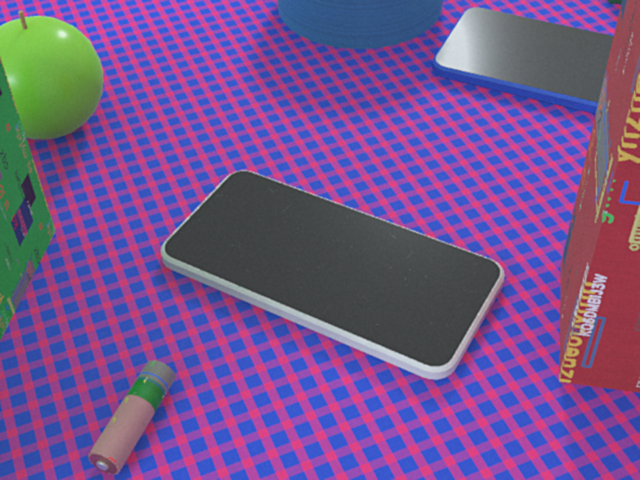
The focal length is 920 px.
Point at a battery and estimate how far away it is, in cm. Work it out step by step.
Pixel: (131, 417)
Edges: (100, 469), (163, 363)
Span in pixels = √((163 - 100)² + (469 - 363)²) = 123 px
Actual span ≈ 5.2 cm
Distance = focal length · actual span / span in pixels = 920 · 5.2 / 123 = 38.9 cm
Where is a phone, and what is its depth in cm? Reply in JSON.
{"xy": [338, 271], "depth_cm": 44.4}
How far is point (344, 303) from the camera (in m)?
0.430
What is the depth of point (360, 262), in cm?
44.8
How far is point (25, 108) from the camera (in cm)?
49.4
